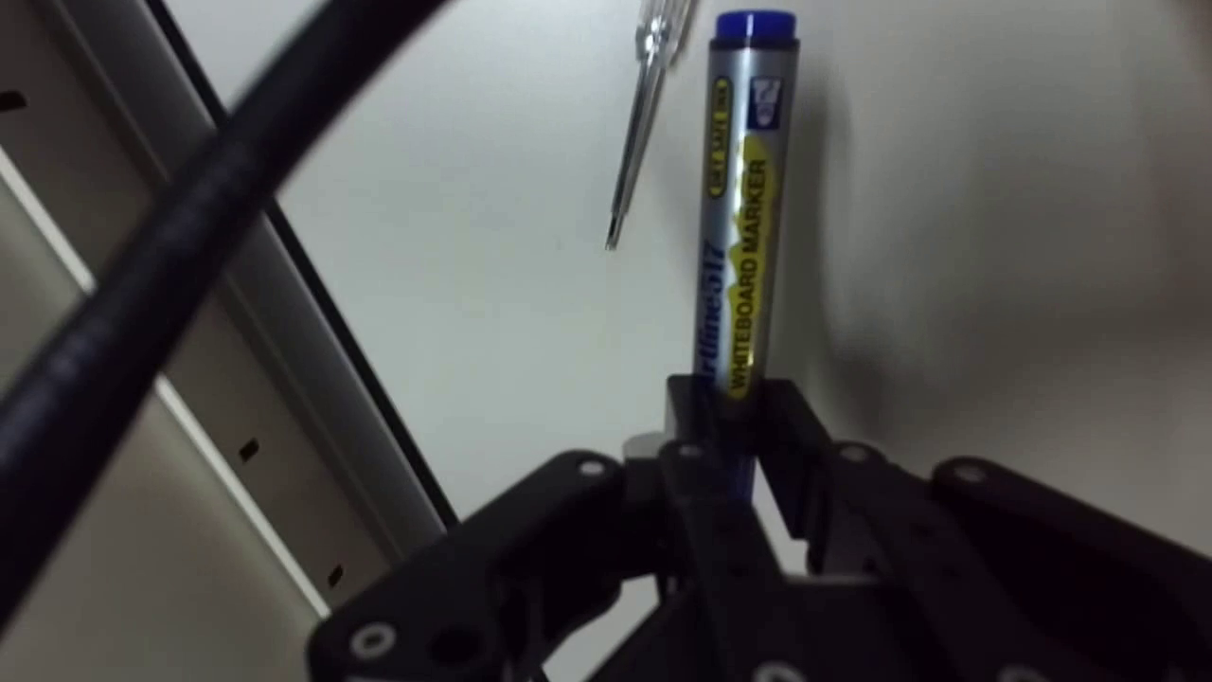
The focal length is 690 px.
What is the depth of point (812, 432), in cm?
14.0
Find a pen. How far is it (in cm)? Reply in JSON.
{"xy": [634, 142], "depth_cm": 23.6}
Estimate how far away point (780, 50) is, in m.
0.136
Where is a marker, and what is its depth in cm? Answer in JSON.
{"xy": [748, 208], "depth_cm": 14.8}
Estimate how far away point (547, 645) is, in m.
0.111
